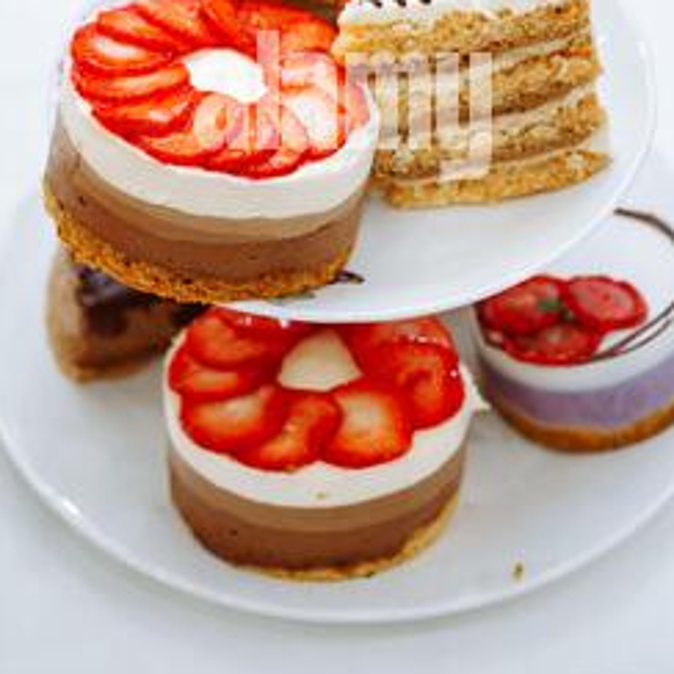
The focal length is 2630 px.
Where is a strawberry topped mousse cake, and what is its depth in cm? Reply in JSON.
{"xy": [208, 147], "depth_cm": 72.2}
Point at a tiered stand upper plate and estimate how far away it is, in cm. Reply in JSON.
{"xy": [457, 233], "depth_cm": 76.3}
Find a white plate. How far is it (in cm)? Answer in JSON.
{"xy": [451, 575], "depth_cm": 79.9}
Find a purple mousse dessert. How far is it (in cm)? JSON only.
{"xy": [600, 343], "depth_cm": 81.8}
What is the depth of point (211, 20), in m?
0.753
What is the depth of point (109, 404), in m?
0.855
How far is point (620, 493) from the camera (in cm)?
81.8
